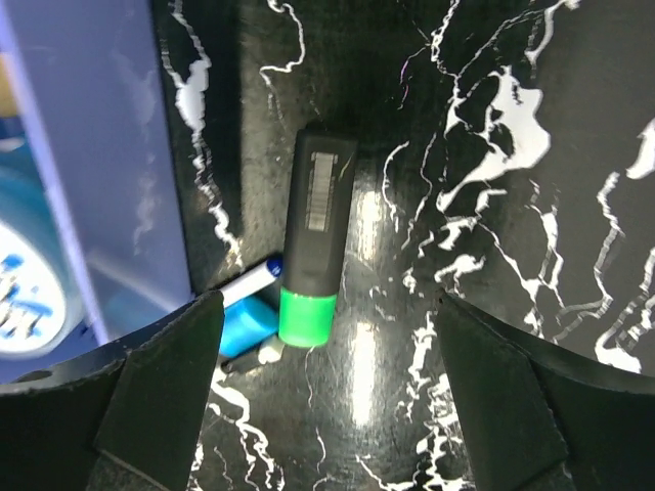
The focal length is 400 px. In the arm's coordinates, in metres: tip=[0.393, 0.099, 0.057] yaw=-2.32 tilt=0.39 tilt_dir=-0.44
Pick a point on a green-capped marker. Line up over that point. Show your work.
Green-capped marker: at (323, 159)
Going straight down, the gripper lands at: (336, 260)
Gap right in the picture ≈ -0.004 m
Gap up in the picture ≈ 0.045 m
Picture right, in the arm's axes = (cos(yaw), sin(yaw)) = (cos(-2.32), sin(-2.32)) = (-0.681, -0.732)
Picture up, in the arm's axes = (-sin(yaw), cos(yaw)) = (0.732, -0.681)
Move = gap right × picture right + gap up × picture up = -0.004 × (-0.681, -0.732) + 0.045 × (0.732, -0.681) = (0.036, -0.028) m
New position = tip + move = (0.393, 0.099) + (0.036, -0.028) = (0.429, 0.071) m
Length of the move = √(0.036² + (-0.028)²) = 0.046 m
Lined up before moving (within 0.02 m)? 0.046 ≥ 0.02, so no
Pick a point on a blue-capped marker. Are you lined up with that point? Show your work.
Blue-capped marker: at (260, 276)
Going straight down, the gripper lands at: (336, 260)
Gap right in the picture ≈ -0.037 m
Gap up in the picture ≈ -0.014 m
Picture right, in the arm's axes = (cos(yaw), sin(yaw)) = (cos(-2.32), sin(-2.32)) = (-0.681, -0.732)
Picture up, in the arm's axes = (-sin(yaw), cos(yaw)) = (0.732, -0.681)
Move = gap right × picture right + gap up × picture up = -0.037 × (-0.681, -0.732) + (-0.014) × (0.732, -0.681) = (0.015, 0.037) m
New position = tip + move = (0.393, 0.099) + (0.015, 0.037) = (0.408, 0.136) m
Length of the move = √(0.015² + 0.037²) = 0.040 m
Lined up (within 0.02 m)? 0.040 ≥ 0.02, so no
